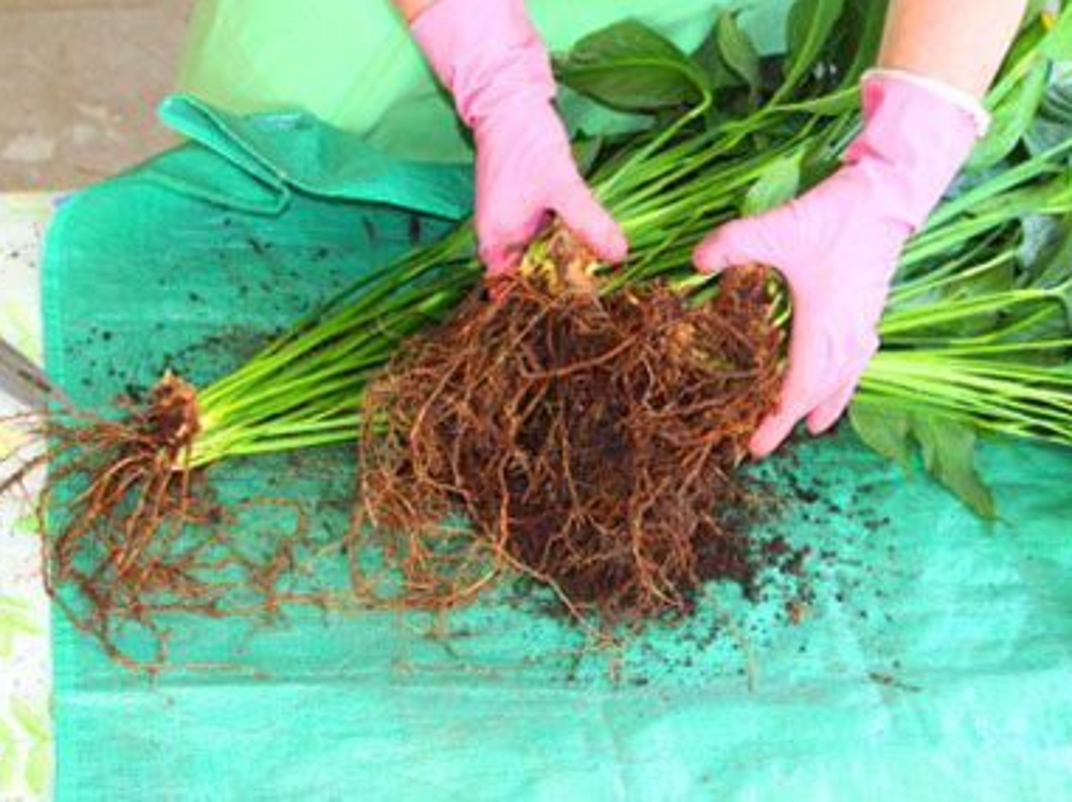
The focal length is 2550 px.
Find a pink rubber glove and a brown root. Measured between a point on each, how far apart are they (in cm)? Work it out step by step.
Pink rubber glove: pixel (851, 240), depth ≈ 145.6 cm
Brown root: pixel (566, 443), depth ≈ 144.1 cm
Offset across the image ≈ 19.8 cm
Depth offset = 145.6 - 144.1 = 1.5 cm
Straight-line distance = √(offset across the image² + depth offset²) = √(19.8² + 1.5²) = 19.9 cm
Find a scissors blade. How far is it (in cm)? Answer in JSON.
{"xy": [9, 370], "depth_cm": 147.1}
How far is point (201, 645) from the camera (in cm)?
139.6
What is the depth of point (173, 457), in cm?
144.7
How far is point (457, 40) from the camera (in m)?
1.472
